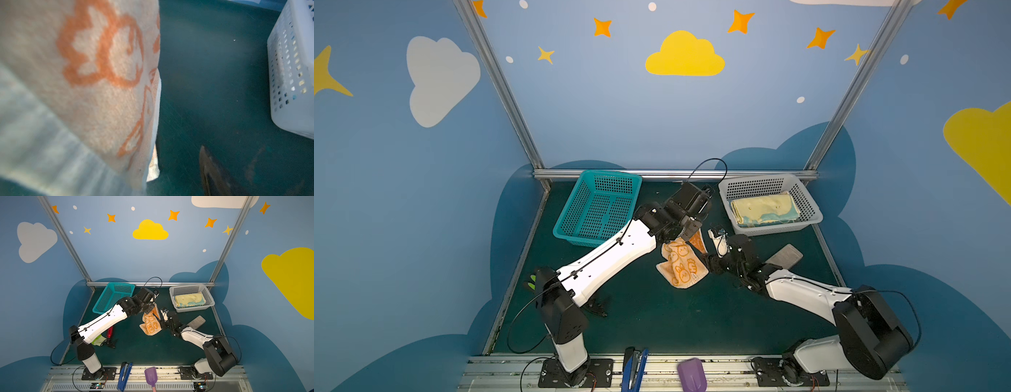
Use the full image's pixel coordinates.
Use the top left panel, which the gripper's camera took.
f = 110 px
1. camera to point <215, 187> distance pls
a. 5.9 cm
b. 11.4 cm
a.
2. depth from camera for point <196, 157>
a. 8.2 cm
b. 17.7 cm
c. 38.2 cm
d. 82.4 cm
a.
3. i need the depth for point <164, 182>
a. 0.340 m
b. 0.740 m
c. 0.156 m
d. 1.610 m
c.
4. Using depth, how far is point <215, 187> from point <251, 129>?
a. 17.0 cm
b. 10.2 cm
a.
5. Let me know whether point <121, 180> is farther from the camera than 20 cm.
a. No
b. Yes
a.
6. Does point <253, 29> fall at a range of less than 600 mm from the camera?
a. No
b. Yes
b.
